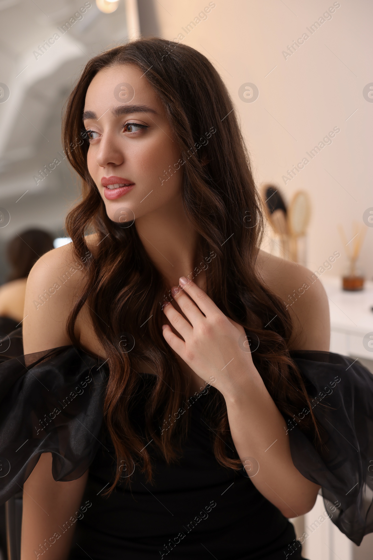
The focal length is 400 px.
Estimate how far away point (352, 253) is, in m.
1.61
